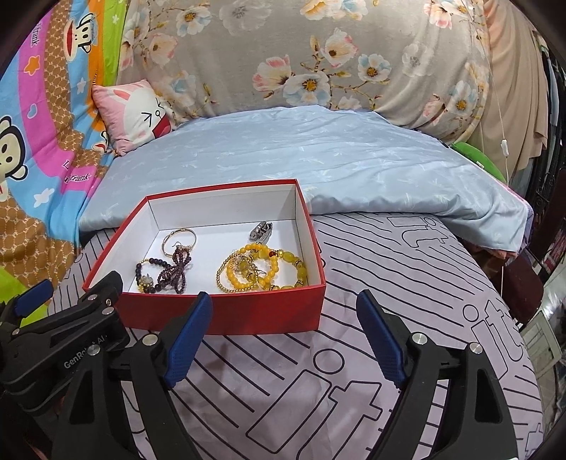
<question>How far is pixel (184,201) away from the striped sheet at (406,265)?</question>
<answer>31.5cm.</answer>
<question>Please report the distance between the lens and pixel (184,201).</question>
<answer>29.4cm.</answer>
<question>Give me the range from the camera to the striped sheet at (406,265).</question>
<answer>24.2cm.</answer>
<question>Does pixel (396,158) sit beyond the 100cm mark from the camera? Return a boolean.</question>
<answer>False</answer>
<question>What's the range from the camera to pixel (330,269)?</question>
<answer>24.5cm.</answer>
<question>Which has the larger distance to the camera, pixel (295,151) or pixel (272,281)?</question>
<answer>Pixel (295,151).</answer>
